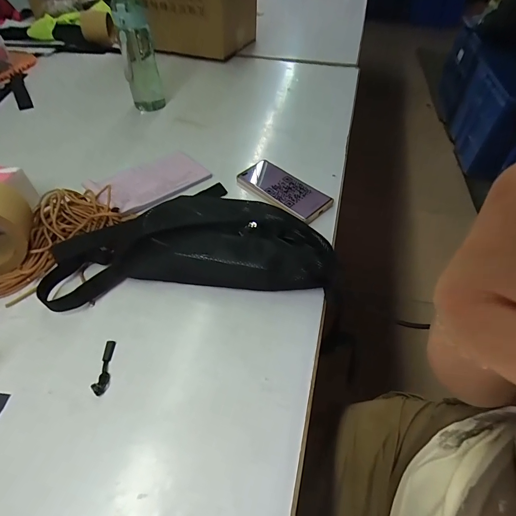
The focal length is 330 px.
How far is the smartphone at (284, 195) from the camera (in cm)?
57.2
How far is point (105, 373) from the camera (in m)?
0.366
